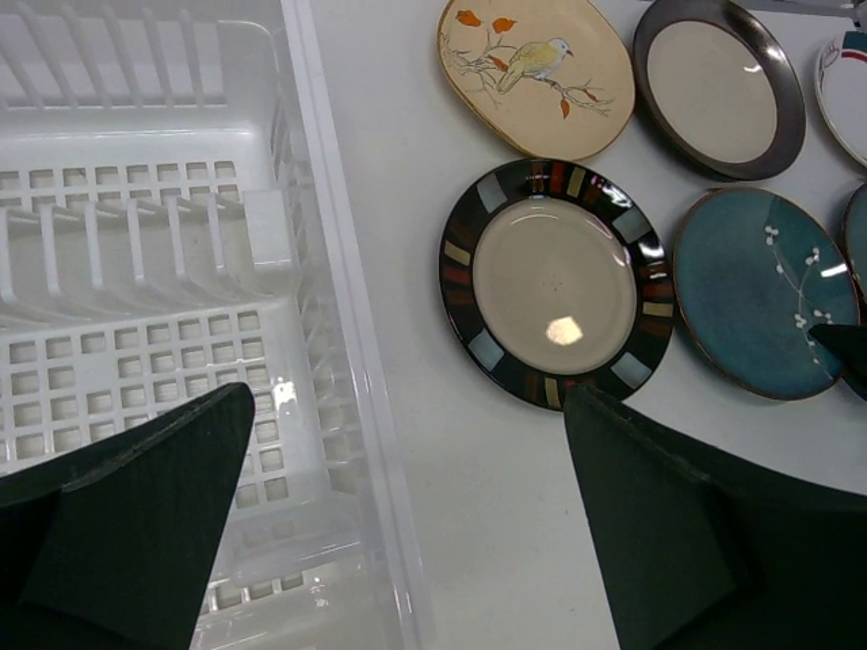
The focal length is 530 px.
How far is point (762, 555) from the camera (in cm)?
6.3
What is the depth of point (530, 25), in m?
0.511
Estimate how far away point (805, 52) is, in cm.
64.3
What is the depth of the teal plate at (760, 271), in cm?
51.3
